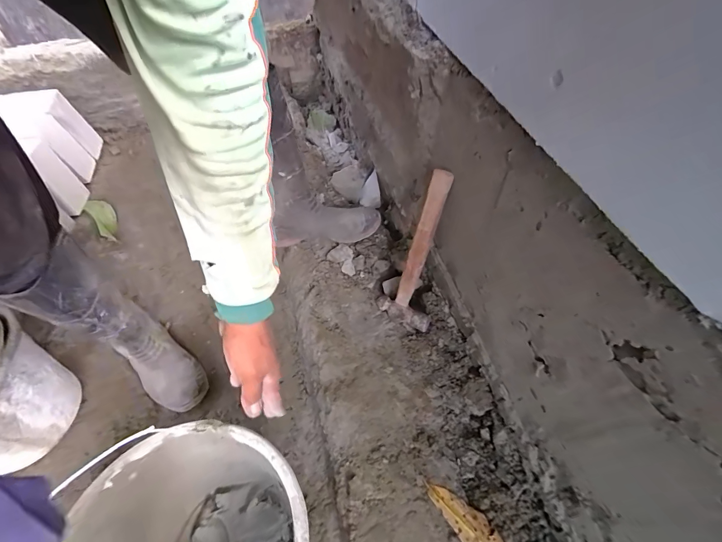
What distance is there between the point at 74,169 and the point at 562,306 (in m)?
1.293

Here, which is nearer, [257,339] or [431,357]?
[257,339]

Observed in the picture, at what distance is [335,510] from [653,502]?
420mm

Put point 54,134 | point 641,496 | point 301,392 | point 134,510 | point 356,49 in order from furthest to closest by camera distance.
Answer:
1. point 54,134
2. point 356,49
3. point 301,392
4. point 134,510
5. point 641,496

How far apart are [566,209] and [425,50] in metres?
0.316

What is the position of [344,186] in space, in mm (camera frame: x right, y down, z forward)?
(-44, -228, 925)

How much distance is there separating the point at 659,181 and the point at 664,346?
0.437ft

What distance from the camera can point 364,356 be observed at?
2.061ft

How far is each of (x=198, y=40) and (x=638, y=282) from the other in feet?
1.299

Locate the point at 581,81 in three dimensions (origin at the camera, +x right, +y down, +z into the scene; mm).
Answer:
(179, -154, 277)

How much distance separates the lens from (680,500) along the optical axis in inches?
11.41

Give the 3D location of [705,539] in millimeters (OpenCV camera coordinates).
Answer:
(280, 218, 277)

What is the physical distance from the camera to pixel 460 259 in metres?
0.575

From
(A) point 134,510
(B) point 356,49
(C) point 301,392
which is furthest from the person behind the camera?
(B) point 356,49

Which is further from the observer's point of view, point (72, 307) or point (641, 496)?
point (72, 307)

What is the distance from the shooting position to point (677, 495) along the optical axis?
290 millimetres

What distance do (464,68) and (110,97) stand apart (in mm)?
1171

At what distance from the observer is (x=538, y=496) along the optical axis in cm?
49.1

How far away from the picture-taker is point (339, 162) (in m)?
1.097

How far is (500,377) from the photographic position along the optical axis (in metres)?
0.519

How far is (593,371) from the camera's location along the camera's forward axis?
13.80 inches

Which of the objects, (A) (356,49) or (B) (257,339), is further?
(A) (356,49)

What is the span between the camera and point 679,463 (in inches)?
11.25
